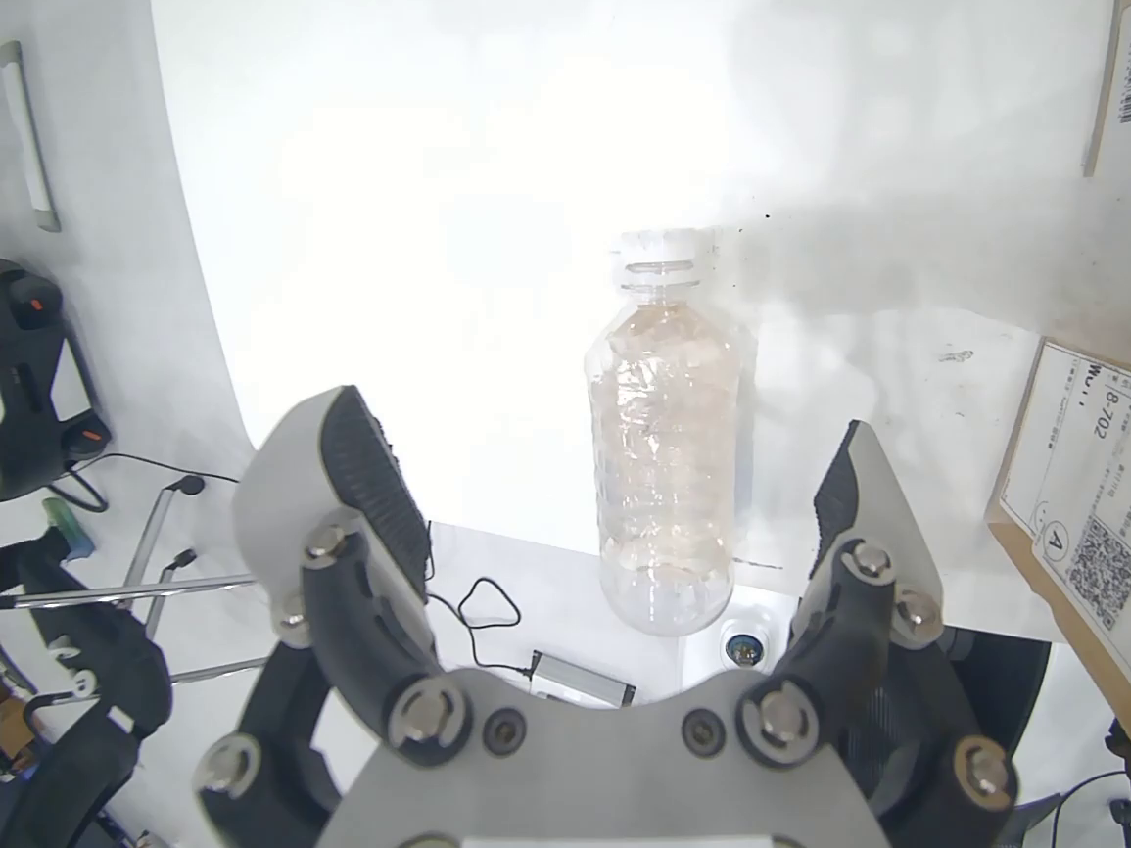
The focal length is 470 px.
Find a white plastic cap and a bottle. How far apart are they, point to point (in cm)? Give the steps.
White plastic cap: pixel (689, 245), depth: about 19.8 cm
Bottle: pixel (663, 370), depth: about 19.1 cm
Gap in the image plane: about 5.5 cm
Depth gap = 19.8 - 19.1 = 0.7 cm
Straight-line distance = sqrt(gap in the image plane^2 + depth gap^2) = sqrt(5.5^2 + 0.7^2) = 5.5 cm
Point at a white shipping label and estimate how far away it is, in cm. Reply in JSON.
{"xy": [1107, 428], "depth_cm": 15.7}
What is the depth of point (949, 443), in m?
0.21
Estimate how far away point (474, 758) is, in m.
0.06
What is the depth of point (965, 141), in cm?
16.9
